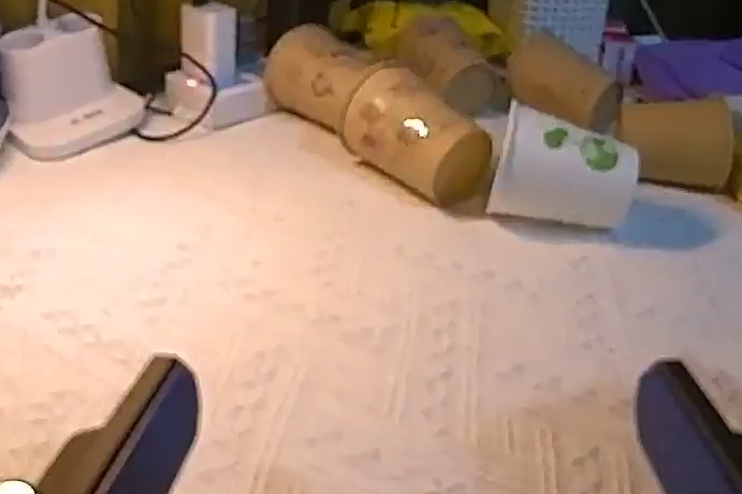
If you stood behind the camera looking the way it points, which hand would be on the side of the purple cloth at (x=675, y=67): right or left?
right
Measuring sideways from the white paper cup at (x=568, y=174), which edge of the frame, left or right, could a ruler reach in the shortest distance?
right
